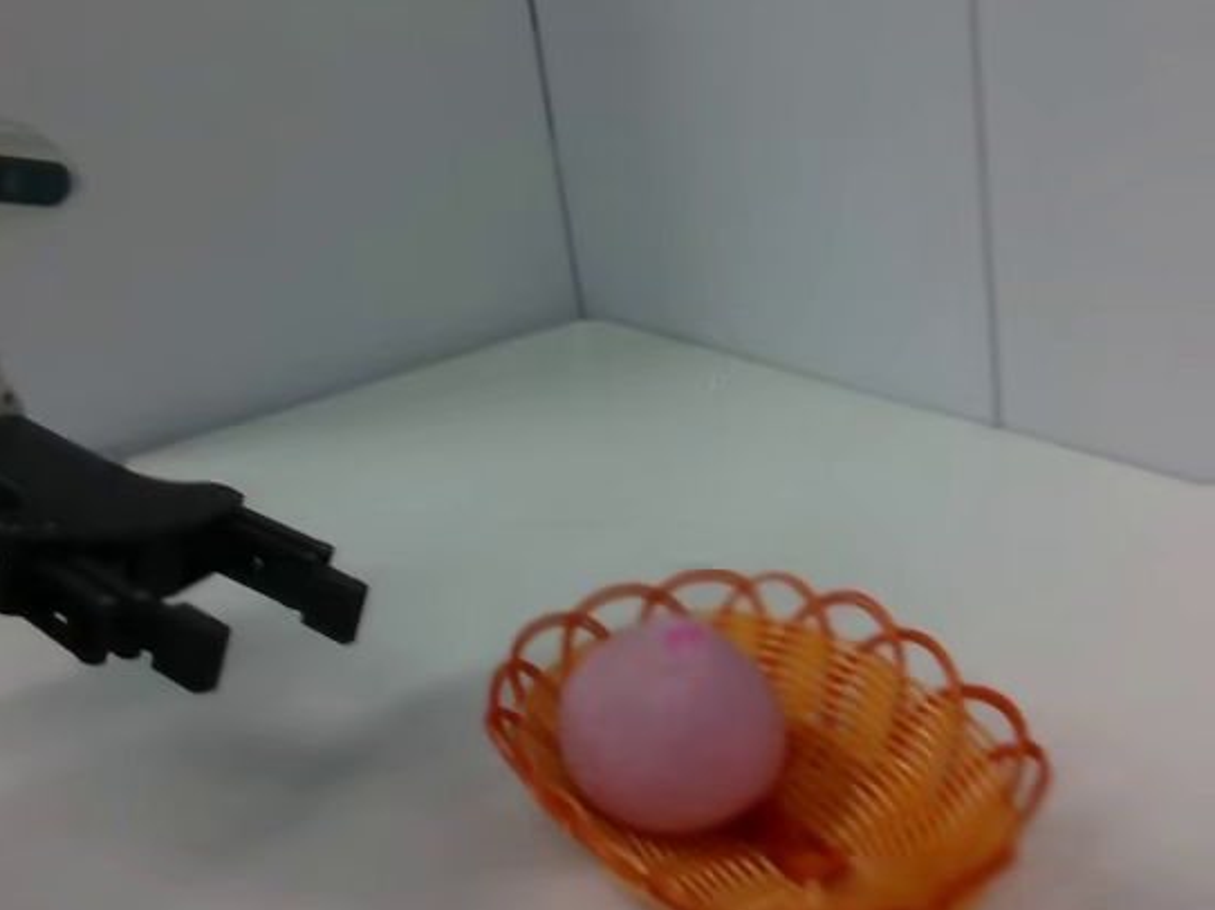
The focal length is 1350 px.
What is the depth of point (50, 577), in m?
0.384
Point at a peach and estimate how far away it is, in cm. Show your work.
Position in the image: (669, 727)
Edges: (621, 630), (719, 826)
Span in the image = √((719 − 621)² + (826 − 630)²) = 219 px
Physical span ≈ 6.1 cm
Depth = focal length × physical span ÷ span in the image = 1350 × 6.1 ÷ 219 = 37.6 cm
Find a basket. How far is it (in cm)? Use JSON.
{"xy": [922, 805], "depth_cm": 37.6}
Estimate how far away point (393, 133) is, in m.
0.910
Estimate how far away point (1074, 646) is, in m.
0.468
